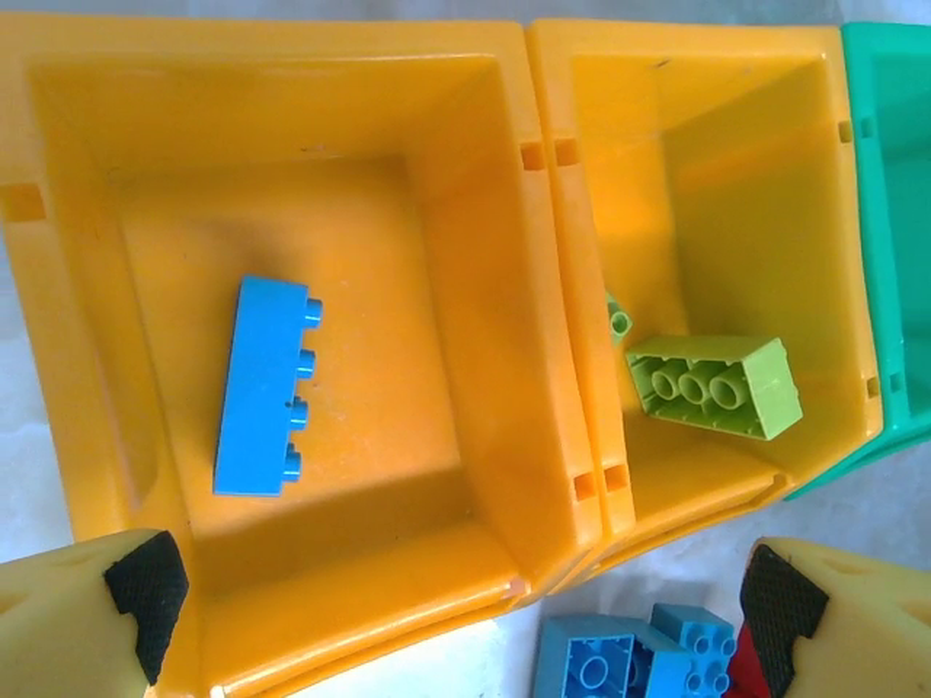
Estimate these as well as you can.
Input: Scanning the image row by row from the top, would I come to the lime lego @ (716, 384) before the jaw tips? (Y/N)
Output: Y
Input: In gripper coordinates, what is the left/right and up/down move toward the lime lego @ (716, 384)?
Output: right 0.095 meters and down 0.031 meters
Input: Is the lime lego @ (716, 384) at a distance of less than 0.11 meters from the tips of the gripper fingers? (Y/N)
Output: N
